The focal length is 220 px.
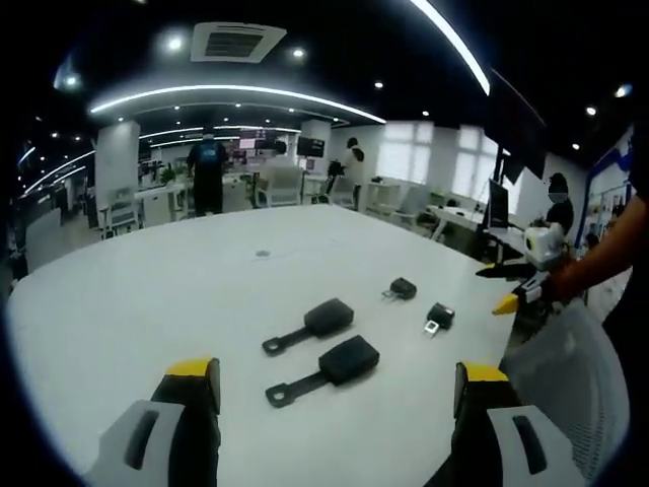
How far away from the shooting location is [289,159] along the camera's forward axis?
2.765 metres

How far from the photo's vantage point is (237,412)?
19.1 centimetres

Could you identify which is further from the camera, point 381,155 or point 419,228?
point 381,155

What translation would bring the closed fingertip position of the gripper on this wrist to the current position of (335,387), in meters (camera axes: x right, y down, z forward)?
(-0.002, 0.102, 0.133)

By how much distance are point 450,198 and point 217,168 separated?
4169mm

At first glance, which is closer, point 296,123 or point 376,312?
point 376,312

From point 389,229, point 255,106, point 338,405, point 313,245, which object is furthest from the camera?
point 255,106

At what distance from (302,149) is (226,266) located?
408.8 cm

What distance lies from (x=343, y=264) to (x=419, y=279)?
0.700 ft

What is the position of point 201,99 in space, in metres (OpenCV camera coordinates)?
(-3.045, -3.742, 3.148)

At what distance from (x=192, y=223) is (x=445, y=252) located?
1.144 m

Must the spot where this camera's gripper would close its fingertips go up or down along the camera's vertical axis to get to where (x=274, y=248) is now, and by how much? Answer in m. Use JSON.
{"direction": "up", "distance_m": 0.107}

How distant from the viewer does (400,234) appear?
0.950 meters

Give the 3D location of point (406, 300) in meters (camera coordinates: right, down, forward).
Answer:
(0.158, 0.082, 0.453)

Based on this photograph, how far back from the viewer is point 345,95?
12.913ft

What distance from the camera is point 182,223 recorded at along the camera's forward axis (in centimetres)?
86.0

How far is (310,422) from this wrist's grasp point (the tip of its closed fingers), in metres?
0.150

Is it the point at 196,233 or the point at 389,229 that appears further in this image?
the point at 389,229

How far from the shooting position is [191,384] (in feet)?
0.216

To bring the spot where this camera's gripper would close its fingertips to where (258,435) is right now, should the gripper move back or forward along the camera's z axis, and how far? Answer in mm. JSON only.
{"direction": "forward", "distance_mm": 53}

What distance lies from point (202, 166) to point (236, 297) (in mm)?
2668

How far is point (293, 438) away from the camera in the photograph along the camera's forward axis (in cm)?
17.4

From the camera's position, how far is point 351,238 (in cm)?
81.1

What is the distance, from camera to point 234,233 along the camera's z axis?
2.483 feet

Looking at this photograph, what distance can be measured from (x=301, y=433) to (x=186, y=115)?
6.592 m

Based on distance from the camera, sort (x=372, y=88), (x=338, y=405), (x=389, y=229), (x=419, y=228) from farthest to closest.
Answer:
(x=372, y=88) → (x=419, y=228) → (x=389, y=229) → (x=338, y=405)

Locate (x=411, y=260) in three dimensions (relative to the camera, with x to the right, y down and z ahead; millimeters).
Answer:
(250, -10, 674)
